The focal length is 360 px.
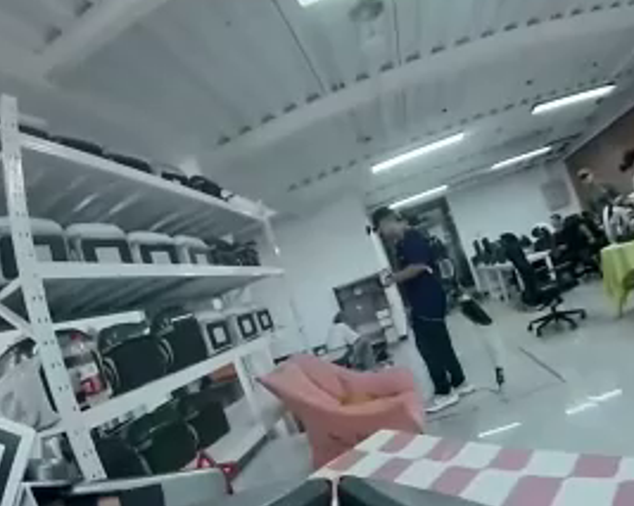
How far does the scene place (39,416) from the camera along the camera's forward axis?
0.815 m

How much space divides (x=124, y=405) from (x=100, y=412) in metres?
0.113

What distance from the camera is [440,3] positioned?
2407 mm

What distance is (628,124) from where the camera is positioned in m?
4.159

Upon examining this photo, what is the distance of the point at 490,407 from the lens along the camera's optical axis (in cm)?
223.3

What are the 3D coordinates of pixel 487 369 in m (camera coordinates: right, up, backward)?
(1.585, -1.050, -2.989)

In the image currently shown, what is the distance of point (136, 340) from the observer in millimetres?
1301

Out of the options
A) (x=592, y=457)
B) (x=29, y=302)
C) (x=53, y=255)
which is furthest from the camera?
(x=53, y=255)

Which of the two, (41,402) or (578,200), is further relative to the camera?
(578,200)

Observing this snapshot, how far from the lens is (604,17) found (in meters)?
2.625

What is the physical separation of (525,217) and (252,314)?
4.333m

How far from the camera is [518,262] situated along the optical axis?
3.458m

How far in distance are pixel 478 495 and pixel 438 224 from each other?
16.162 feet

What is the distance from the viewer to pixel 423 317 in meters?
2.712

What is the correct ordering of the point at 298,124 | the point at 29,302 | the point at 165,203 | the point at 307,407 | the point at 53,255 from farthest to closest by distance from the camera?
the point at 298,124 → the point at 165,203 → the point at 307,407 → the point at 53,255 → the point at 29,302

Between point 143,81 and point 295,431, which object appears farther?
point 295,431

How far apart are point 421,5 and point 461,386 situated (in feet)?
10.039

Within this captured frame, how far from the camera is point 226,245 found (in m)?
2.291

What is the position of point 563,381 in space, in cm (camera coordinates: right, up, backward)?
(177.3, -87.8, -213.5)

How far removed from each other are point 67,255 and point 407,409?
1.484m

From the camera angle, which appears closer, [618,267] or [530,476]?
[530,476]

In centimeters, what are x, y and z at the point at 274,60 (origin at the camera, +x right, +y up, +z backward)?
(-33.1, 147.8, -263.7)

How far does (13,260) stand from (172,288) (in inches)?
34.30
